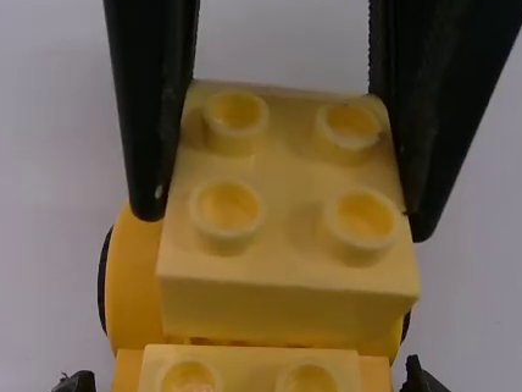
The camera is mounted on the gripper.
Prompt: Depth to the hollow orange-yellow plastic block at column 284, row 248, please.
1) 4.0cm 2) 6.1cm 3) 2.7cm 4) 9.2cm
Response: 2

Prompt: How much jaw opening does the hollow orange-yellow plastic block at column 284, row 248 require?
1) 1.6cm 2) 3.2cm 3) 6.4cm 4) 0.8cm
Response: 2

